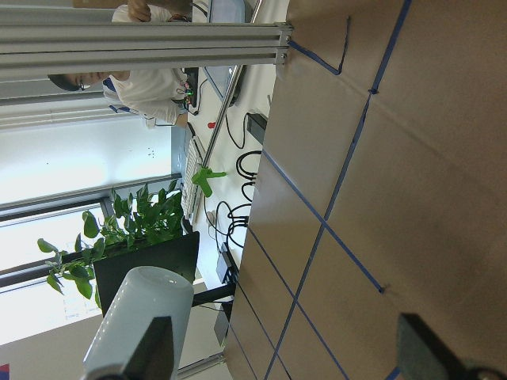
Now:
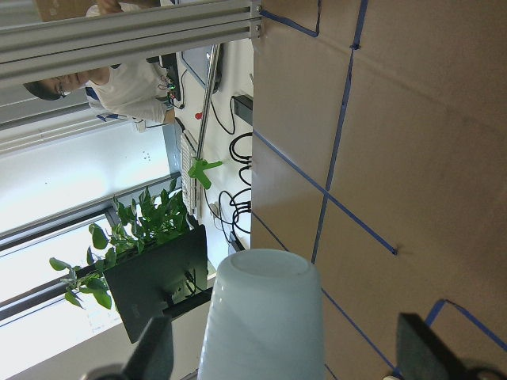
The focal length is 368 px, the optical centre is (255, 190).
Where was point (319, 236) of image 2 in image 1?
[310, 262]
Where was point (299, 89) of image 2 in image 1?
[314, 119]
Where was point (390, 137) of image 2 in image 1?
[393, 181]
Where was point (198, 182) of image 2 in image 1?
[199, 188]
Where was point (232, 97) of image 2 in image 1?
[247, 114]
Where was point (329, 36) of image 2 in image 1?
[350, 76]
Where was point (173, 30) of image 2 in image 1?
[204, 47]
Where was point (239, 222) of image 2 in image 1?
[234, 235]
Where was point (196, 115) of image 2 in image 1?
[209, 125]
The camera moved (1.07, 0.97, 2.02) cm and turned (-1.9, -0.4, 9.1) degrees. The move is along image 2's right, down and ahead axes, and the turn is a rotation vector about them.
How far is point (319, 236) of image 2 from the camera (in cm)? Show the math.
Same point in image 1: (310, 262)
Lens distortion: small
Corrected for the turn = (310, 262) rotated by (1.9, 0.4, -9.1) degrees = (322, 240)
Disparity in y = 240 - 236 = 4 px, too small to triangulate
Estimated depth ≈ 70.9 cm
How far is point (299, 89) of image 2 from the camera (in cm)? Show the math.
Same point in image 1: (314, 119)
Lens distortion: small
Corrected for the turn = (314, 119) rotated by (1.9, 0.4, -9.1) degrees = (304, 97)
Disparity in y = 97 - 89 = 8 px, too small to triangulate
Estimated depth ≈ 60.1 cm
